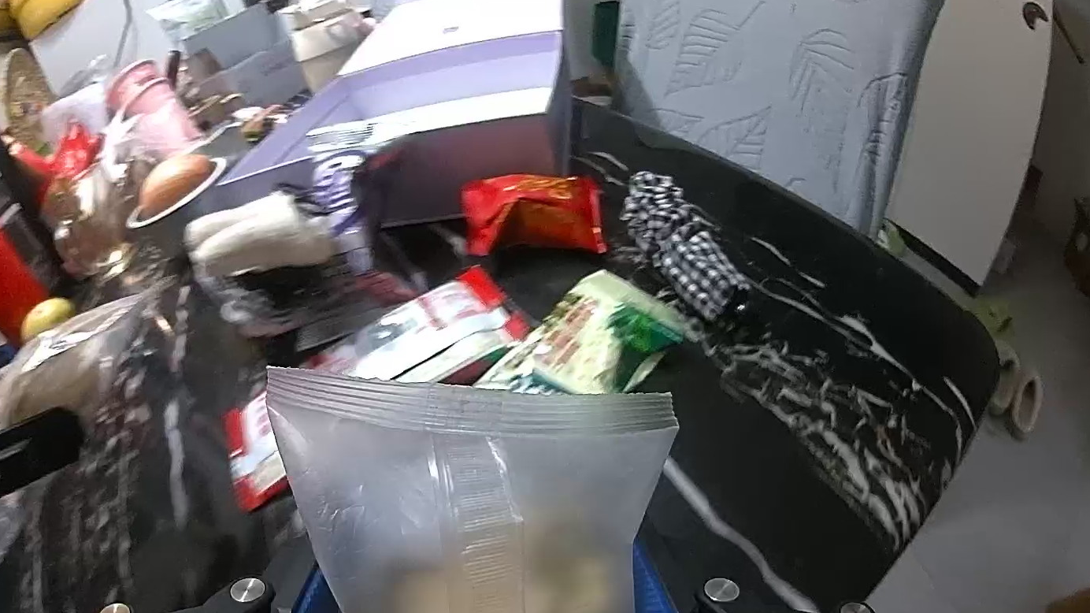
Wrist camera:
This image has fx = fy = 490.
Between the red snack bag near (x=534, y=213) and the covered chair near (x=778, y=55), the one closer to the camera is the red snack bag.
The overall length of the red snack bag near (x=534, y=213) works out to 6.7 cm.
The red-white packet near (x=439, y=331) has a depth from the camera of 20.0 cm.
Checking the frosted snack pouch near (x=463, y=520) against the green packet near (x=589, y=331), the farther from the camera turns out to be the green packet.
